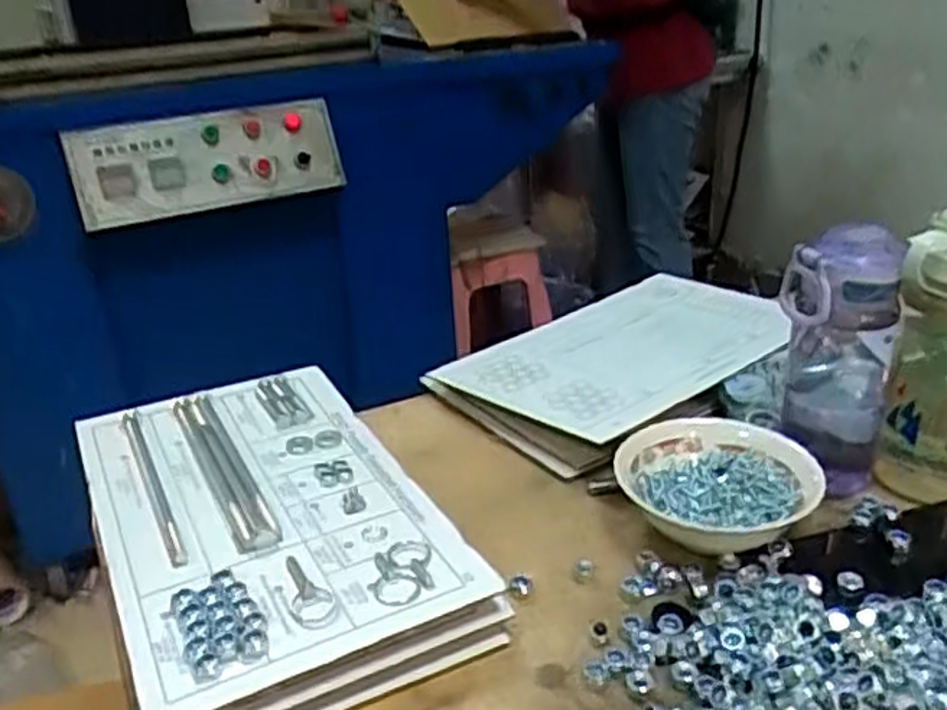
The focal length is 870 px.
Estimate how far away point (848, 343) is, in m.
0.636
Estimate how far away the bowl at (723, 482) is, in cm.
65.9
